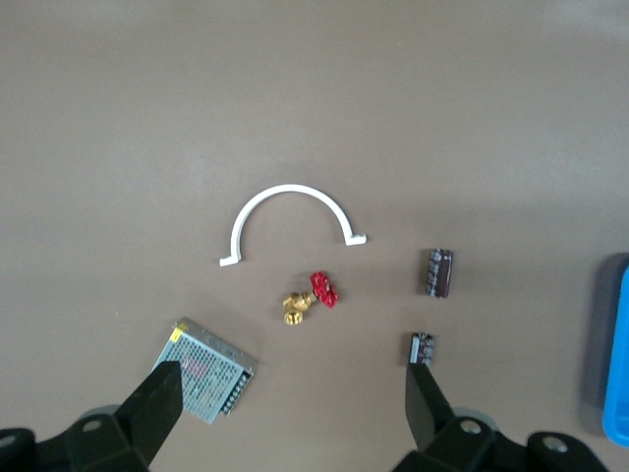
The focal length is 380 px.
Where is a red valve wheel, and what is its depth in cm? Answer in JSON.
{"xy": [324, 290], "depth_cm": 49.2}
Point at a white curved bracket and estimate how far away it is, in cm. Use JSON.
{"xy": [352, 240], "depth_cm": 50.0}
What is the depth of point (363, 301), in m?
0.535
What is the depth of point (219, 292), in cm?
54.4
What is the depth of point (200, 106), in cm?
51.4
